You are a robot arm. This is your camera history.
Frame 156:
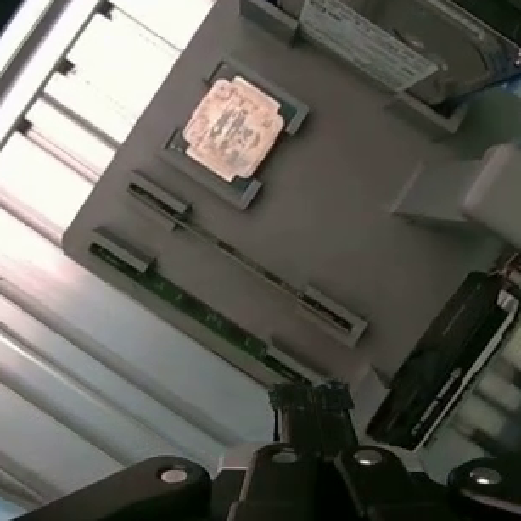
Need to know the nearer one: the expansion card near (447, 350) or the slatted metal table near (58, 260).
the expansion card
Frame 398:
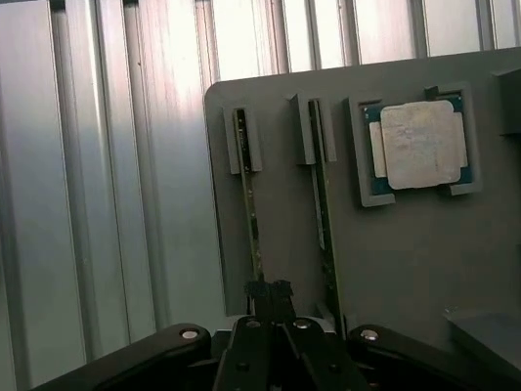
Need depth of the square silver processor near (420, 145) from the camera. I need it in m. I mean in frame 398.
0.196 m
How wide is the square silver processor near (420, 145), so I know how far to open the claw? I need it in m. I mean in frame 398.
0.042 m
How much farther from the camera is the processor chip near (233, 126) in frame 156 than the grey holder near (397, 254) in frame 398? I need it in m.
0.143 m
